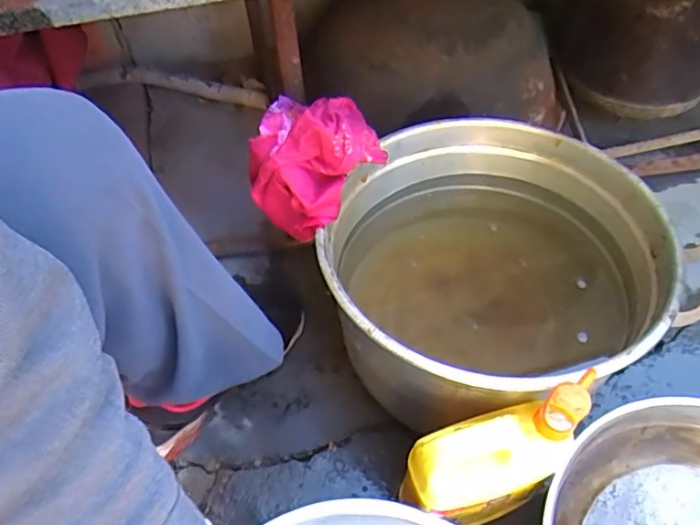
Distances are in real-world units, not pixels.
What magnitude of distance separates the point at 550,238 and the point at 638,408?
0.958ft

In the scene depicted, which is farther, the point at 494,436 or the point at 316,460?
the point at 316,460

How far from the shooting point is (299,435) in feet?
2.24

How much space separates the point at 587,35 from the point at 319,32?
43.0 cm

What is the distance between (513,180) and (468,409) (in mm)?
352

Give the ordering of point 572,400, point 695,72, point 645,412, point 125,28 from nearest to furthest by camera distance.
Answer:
point 572,400, point 645,412, point 695,72, point 125,28

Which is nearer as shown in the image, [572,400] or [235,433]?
[572,400]

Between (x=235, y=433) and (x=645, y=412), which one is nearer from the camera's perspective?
(x=645, y=412)

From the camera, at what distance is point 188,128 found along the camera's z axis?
103.2 centimetres

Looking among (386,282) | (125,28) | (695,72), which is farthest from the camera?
(125,28)

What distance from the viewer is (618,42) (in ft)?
2.90

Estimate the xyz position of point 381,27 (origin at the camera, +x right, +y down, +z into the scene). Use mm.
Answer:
(45, -342, 807)

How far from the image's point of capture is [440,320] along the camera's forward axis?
2.555 ft

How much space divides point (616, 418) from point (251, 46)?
0.87 m

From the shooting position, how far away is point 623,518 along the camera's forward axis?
23.61 inches

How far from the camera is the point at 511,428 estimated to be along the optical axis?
47.1 centimetres

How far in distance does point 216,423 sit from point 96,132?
462 millimetres

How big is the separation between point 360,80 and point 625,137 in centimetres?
51.5

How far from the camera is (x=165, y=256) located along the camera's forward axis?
384mm

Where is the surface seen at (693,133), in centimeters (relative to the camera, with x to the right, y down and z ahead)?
(61.4, -23.0, 98.9)

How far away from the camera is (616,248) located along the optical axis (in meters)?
0.71

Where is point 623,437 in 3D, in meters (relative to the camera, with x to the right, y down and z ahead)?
(0.300, 0.192, 0.606)

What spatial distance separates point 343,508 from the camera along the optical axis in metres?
0.52
